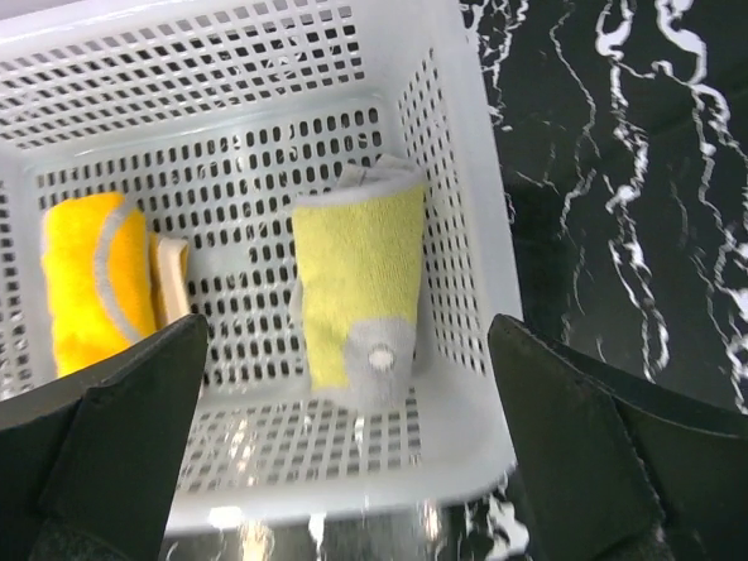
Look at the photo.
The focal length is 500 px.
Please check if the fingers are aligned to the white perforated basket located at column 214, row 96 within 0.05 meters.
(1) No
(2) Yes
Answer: (1)
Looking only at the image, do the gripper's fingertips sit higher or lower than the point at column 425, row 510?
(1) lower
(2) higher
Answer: (2)
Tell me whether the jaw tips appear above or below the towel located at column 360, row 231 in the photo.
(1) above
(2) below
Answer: (2)
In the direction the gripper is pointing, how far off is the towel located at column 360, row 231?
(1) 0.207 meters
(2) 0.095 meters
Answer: (2)
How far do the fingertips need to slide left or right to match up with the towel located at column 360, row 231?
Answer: right: 0.006 meters
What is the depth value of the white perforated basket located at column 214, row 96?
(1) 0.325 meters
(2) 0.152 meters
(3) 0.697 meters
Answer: (1)
